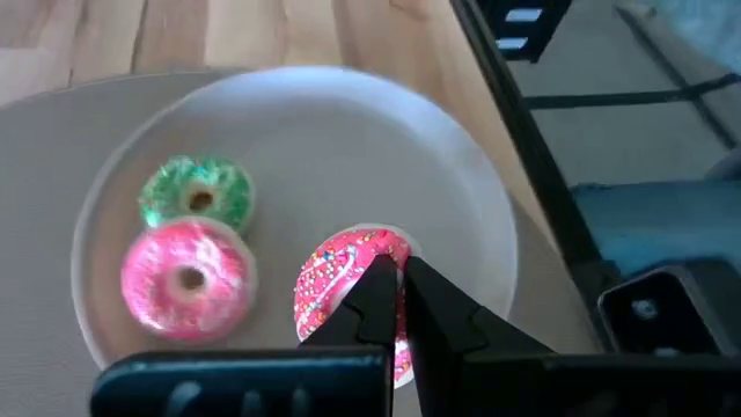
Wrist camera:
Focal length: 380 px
The vertical direction in the picture that takes the green mini donut near <199, 185> to the pink mini donut near <189, 273> is down.
To bring the green mini donut near <199, 185> to the horizontal middle of the image, push it to the right.
